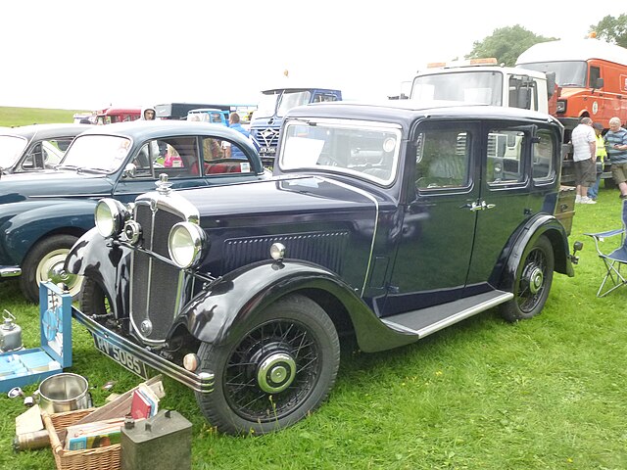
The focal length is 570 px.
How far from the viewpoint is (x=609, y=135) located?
1138 cm

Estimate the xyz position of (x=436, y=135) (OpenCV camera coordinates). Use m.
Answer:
(0.88, -0.71, 4.06)

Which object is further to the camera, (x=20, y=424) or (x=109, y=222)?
(x=109, y=222)

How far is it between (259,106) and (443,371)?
1380cm

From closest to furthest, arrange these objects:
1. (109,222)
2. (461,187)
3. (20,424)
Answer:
1. (20,424)
2. (109,222)
3. (461,187)

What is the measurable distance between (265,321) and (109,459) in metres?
1.00

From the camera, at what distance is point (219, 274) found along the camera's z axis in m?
3.25

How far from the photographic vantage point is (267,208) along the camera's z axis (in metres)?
3.40

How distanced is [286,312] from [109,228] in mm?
1347

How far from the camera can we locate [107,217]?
3.66 m

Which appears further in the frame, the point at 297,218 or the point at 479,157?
the point at 479,157

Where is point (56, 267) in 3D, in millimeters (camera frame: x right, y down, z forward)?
(-1940, 248, 4301)

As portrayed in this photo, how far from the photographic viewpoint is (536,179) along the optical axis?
5.04 meters

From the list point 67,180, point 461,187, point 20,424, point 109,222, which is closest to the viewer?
point 20,424

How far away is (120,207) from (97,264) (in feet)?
1.48

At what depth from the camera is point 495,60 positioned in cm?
1141

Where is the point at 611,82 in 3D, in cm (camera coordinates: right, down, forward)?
(736, -376, 1407)

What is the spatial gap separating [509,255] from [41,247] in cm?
408

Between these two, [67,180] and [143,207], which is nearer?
[143,207]

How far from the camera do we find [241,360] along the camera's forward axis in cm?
314

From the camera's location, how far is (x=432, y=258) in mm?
4219

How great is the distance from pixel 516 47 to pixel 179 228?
51.6 metres

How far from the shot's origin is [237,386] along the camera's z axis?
3.13 m
